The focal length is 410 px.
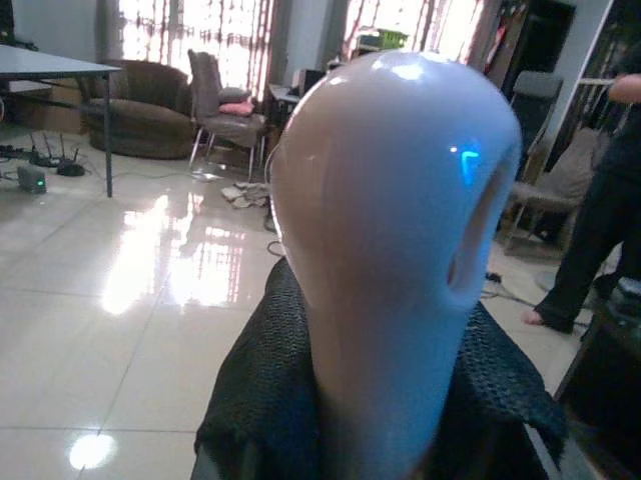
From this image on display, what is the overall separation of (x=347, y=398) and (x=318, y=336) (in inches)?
0.40

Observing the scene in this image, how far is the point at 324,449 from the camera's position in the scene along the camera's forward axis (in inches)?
2.58

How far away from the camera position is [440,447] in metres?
0.070

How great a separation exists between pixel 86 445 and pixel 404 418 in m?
1.066

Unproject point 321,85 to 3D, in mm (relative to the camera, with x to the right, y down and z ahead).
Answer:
(0, -24, 63)

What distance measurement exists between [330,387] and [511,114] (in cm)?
5.1

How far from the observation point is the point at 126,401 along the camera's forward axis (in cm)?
100.1

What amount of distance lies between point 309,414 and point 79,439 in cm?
107.1

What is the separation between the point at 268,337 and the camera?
64 mm

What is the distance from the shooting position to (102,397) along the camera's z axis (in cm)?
99.8

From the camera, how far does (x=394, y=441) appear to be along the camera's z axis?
0.060 meters

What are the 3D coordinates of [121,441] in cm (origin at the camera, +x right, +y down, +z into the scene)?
(-44.7, 44.6, 90.5)

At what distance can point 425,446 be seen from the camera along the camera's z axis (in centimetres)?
6.4

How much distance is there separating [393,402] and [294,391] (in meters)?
0.014

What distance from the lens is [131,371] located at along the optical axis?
3.568 ft

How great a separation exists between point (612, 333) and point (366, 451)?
123.3 cm

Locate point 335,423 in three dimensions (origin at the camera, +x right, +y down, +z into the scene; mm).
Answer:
(2, 27, 61)

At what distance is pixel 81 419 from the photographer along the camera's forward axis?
936mm
